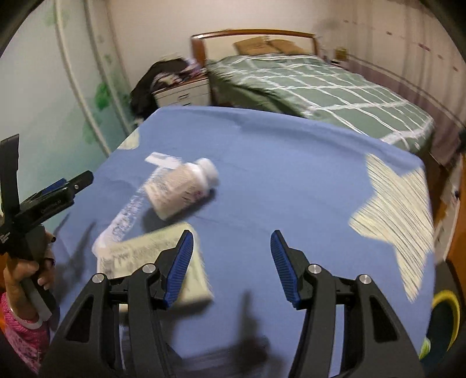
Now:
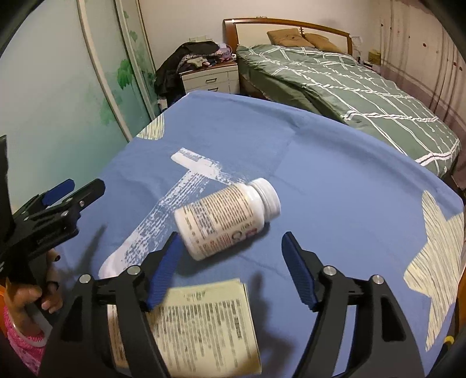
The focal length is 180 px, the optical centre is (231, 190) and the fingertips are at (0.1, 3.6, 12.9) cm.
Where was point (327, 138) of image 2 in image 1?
[264, 127]
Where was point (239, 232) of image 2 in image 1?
[188, 193]
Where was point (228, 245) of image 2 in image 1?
[183, 206]
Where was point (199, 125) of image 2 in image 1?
[166, 133]
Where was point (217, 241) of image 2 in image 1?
[174, 202]
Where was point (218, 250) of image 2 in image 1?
[176, 210]
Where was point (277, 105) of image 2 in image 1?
[230, 109]
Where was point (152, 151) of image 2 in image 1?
[130, 158]
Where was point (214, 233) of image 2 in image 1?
[169, 194]
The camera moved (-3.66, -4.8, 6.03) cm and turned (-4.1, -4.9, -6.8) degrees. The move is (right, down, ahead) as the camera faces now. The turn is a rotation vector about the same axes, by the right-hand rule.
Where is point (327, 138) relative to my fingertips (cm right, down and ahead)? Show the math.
Same point in image 1: (264, 127)
Lens distortion: too large to triangulate
Estimated depth ≈ 22.8 cm
Right of the camera ≈ 14.1 cm
Down from the camera ≈ -7.7 cm
Offset = (right, down, depth) − fingertips = (14.1, -7.7, 22.8) − (0.1, 3.6, 12.9) = (14.0, -11.3, 9.9) cm
Between the fingers? no
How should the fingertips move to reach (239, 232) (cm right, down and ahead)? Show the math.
Same point in image 1: (188, 193)
Lens distortion: small
With the camera's turn undone = (188, 193) rotated by (4.1, 4.9, 6.8) degrees = (205, 176)
Shift in y = 176 − 232 = -56 px
Pixels from centre = 176 − 190 = -14 px
Depth = (focal length × move down − pixels from centre × move ahead) ÷ shift = (180 × (-4.8) − (-14) × 6.03) ÷ (-56) = (-864 − (-84.42)) ÷ (-56) = -779.58 ÷ (-56) = 13.9 cm
Right of the camera = (x − centre x) × depth ÷ focal length = (239 − 231) × 13.9 ÷ 180 = 0.6 cm
Down from the camera = (y − centre y) × depth ÷ focal length = (232 − 190) × 13.9 ÷ 180 = 3.2 cm
Offset = (right, down, depth) − fingertips = (0.6, 3.2, 13.9) − (0.1, 3.6, 12.9) = (0.5, -0.4, 1.0) cm
Between the fingers? maybe
